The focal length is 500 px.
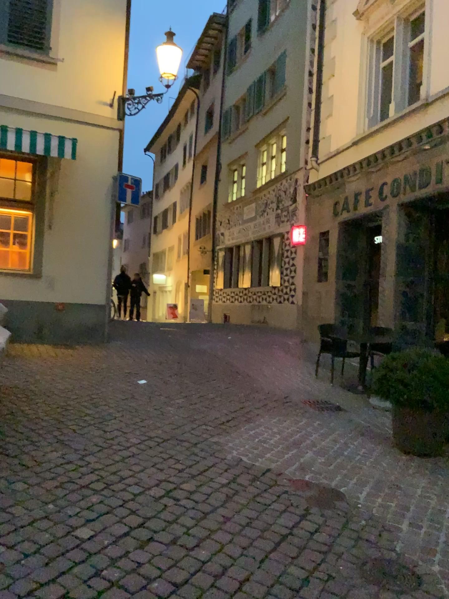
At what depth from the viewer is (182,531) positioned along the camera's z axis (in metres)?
2.66

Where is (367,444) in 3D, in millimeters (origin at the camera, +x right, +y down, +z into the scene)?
(1277, 1348, 4418)

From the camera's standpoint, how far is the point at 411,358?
14.4 feet

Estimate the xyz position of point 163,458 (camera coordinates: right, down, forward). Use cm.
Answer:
(-44, 121, 362)

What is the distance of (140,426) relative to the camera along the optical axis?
4.30 metres

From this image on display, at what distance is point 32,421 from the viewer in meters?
4.10

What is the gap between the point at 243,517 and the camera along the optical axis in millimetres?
2881

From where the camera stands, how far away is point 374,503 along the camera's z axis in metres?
3.24

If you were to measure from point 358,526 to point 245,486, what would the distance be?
0.75 m

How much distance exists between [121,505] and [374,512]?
1560 millimetres

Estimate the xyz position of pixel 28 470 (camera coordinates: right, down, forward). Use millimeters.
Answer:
(-1246, 1129, 3164)

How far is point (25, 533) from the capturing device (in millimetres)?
2453

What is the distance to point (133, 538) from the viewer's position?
254cm

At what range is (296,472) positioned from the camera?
11.9 ft
